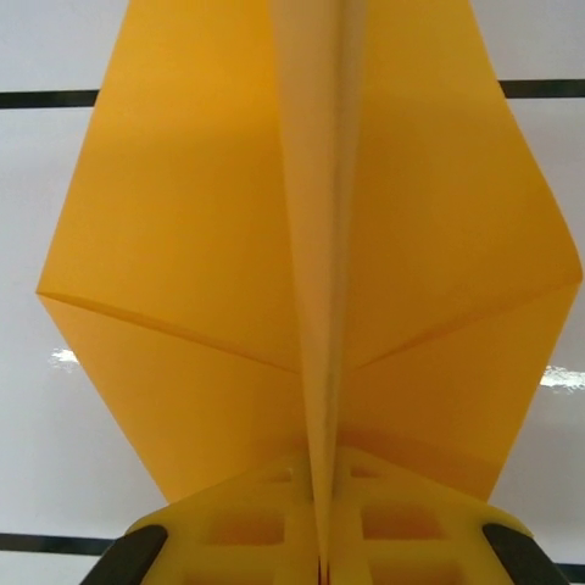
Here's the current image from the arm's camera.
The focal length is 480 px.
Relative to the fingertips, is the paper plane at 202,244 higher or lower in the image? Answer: Higher
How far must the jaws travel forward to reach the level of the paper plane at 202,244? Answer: Approx. 1.8 cm
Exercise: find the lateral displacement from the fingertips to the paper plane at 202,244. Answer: 2.3 cm to the left
